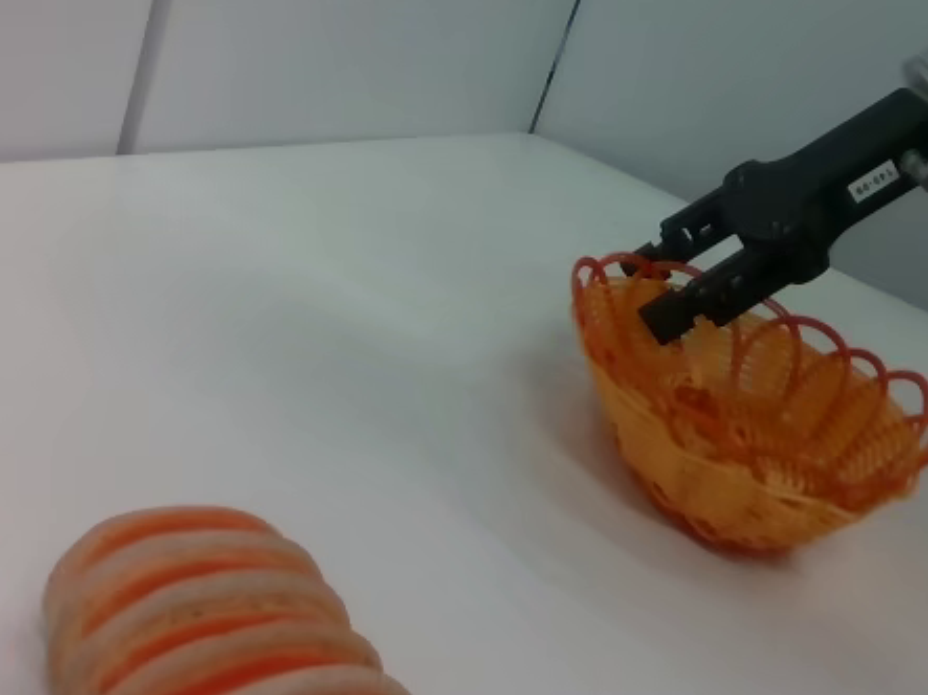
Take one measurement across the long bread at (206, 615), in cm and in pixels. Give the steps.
Real size: about 6.2 cm
Edges: (42, 615), (348, 615)
Size in pixels = 348 - 42 = 306 px
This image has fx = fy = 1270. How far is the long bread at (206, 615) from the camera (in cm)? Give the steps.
Depth = focal length * real size / size in pixels = 1270 * 6.2 / 306 = 25.7 cm
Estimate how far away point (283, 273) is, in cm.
52.7
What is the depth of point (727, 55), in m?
0.886
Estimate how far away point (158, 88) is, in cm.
60.5
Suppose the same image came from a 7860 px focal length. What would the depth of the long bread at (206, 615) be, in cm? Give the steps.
Depth = focal length * real size / size in pixels = 7860 * 6.2 / 306 = 159.3 cm
